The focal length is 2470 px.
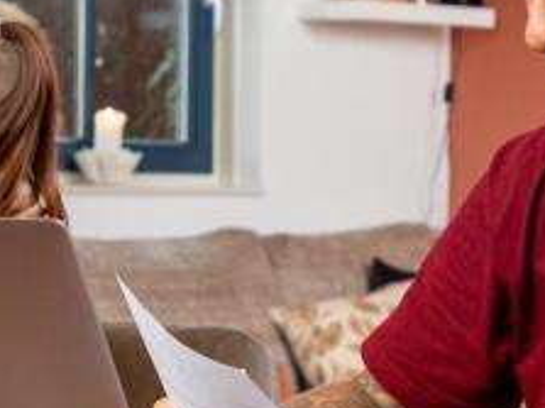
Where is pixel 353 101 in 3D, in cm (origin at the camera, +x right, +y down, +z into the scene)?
(19, -24, 580)

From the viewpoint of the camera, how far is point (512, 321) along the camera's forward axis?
6.44 feet

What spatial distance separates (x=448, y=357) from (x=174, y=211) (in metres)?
3.46

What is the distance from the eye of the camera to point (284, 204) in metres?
5.66

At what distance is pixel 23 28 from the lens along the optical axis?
2.66 m

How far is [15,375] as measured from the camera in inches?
51.5

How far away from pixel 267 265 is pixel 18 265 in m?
4.01

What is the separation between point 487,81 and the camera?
19.7 ft

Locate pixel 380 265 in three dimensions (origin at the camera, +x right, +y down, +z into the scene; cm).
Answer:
(23, 13, 538)

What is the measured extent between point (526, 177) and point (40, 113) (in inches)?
30.1

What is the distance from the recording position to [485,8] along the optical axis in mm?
5944

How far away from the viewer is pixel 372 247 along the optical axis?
5.55 metres

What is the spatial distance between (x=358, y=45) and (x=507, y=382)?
384cm

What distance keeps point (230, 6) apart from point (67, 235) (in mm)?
4456

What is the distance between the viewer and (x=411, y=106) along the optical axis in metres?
5.97

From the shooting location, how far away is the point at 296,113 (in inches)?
223

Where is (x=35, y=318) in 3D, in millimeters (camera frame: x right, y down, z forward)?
(-121, 59, 1263)
